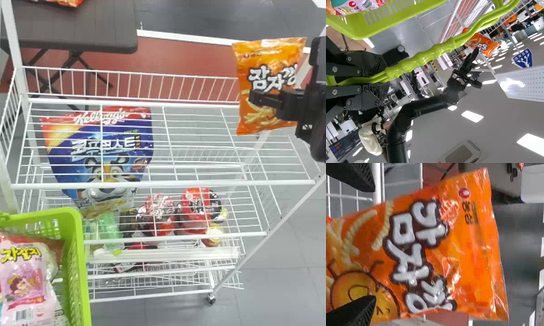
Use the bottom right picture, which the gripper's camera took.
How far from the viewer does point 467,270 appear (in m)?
0.22

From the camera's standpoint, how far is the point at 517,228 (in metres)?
3.64

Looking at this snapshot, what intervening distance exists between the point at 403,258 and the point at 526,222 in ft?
13.66

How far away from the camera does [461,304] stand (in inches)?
8.69

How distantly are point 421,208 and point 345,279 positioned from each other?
4.50 inches

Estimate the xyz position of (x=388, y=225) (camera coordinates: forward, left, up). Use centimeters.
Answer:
(22.3, 4.9, 2.1)

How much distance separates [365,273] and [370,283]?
0.01 metres

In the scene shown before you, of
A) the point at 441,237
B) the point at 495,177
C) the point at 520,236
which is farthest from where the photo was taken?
the point at 520,236

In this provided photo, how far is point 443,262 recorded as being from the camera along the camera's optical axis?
212 millimetres

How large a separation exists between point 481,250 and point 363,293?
13.5cm

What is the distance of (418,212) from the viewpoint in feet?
0.72

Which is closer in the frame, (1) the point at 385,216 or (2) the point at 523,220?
(1) the point at 385,216

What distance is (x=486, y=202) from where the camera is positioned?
22.5 centimetres

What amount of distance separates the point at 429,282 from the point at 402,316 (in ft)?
0.17

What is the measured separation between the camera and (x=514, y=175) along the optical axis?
1264 millimetres

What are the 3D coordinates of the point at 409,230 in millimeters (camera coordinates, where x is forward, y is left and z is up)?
(218, 26, 14)

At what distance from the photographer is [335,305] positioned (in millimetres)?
238

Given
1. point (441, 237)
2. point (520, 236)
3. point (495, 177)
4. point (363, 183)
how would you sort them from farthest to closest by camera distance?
point (520, 236)
point (495, 177)
point (441, 237)
point (363, 183)

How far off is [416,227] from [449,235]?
35 mm

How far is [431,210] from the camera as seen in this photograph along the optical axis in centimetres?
21.7

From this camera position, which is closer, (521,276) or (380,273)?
(380,273)

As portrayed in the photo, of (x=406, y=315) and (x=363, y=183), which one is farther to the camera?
(x=406, y=315)

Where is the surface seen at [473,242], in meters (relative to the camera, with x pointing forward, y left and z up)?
(0.217, -0.041, 0.003)
